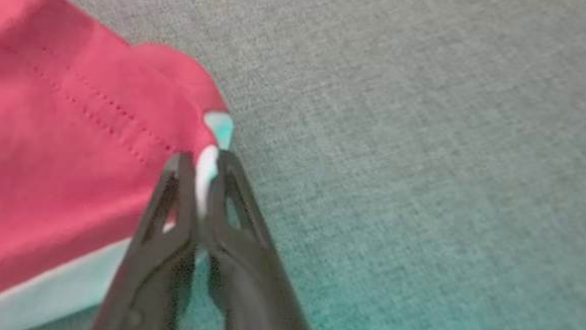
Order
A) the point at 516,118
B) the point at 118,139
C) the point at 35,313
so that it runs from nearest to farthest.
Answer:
the point at 35,313 < the point at 118,139 < the point at 516,118

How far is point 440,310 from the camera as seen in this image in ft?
0.378

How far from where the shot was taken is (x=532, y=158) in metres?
0.137

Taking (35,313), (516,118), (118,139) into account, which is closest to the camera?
(35,313)

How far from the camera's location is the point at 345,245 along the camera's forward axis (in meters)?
0.120

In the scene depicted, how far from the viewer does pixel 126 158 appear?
11.8 cm

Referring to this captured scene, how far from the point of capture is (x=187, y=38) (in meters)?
0.149

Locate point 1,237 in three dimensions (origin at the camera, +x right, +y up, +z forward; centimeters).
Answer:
(-6.7, -1.7, 10.6)

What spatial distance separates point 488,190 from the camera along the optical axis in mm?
131

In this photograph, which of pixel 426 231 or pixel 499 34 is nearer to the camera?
pixel 426 231

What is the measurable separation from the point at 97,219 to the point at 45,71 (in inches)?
1.94

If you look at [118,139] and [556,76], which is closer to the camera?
[118,139]

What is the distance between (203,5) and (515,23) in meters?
0.096

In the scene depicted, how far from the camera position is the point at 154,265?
0.250 feet

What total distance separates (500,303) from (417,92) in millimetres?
57

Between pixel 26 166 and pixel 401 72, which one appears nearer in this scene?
pixel 26 166

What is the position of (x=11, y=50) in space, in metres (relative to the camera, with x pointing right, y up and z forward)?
(-0.079, 0.032, 0.127)

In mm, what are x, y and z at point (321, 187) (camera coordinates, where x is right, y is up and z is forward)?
(6, -5, 127)

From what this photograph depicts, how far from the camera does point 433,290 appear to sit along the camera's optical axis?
117mm

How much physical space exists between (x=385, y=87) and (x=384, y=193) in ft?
0.110

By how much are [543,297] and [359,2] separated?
3.80 inches

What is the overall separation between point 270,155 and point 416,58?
0.180ft

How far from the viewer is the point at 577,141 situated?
0.465 ft
